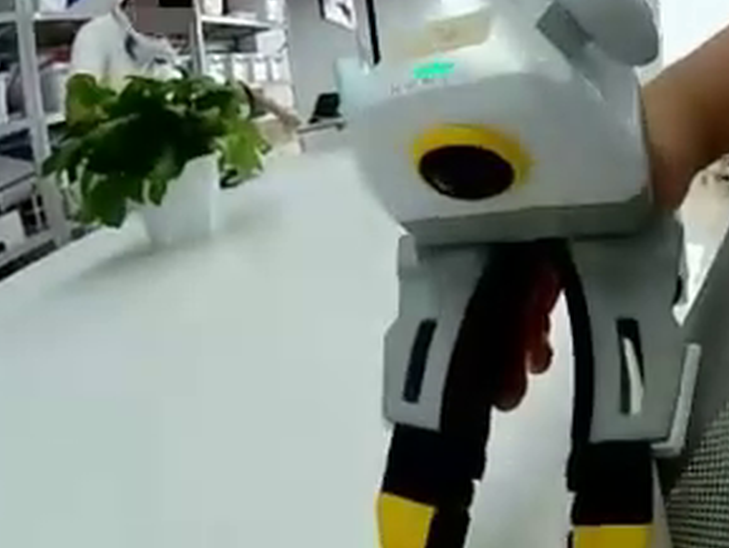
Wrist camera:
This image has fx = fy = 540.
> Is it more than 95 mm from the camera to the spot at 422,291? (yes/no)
yes
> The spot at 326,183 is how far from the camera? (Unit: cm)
115.6
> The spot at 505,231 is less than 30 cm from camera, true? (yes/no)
yes
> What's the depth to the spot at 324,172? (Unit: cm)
137.4
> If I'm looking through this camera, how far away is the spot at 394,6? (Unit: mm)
5395
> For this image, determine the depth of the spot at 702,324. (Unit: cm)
22.4
